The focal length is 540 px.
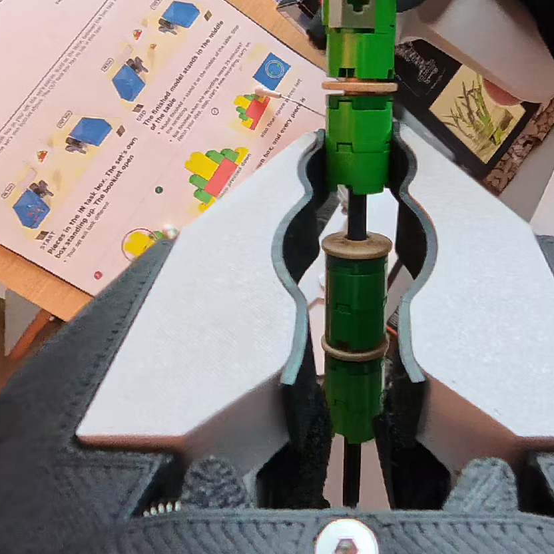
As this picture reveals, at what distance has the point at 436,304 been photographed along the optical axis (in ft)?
0.264

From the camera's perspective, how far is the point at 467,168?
0.470 m

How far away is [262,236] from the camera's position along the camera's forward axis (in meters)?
0.097

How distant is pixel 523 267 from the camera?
0.084 meters

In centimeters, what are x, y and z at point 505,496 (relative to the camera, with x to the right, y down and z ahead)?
(2.5, 2.3, 5.9)

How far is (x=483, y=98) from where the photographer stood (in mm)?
438

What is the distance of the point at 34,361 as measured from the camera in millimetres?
83

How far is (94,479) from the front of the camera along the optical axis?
6.9 cm

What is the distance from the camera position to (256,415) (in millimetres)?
74

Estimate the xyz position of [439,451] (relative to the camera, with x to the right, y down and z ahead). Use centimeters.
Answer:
(2.3, 2.3, 7.6)

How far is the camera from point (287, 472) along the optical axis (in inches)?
11.69
